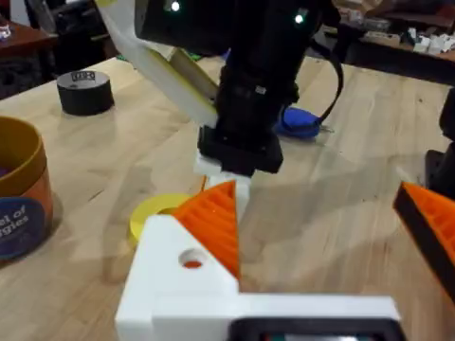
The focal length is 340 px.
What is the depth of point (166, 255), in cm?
13.1
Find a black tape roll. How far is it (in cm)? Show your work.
Position in the image: (83, 85)
Edge pixels: (60, 97), (110, 88)
Size in the image = √((110 - 60)² + (97 - 88)²) = 51 px
Actual size ≈ 8.1 cm
Depth = focal length × actual size / size in the image = 340 × 8.1 / 51 = 54.0 cm
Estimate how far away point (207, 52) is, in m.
0.255
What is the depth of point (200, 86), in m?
0.301
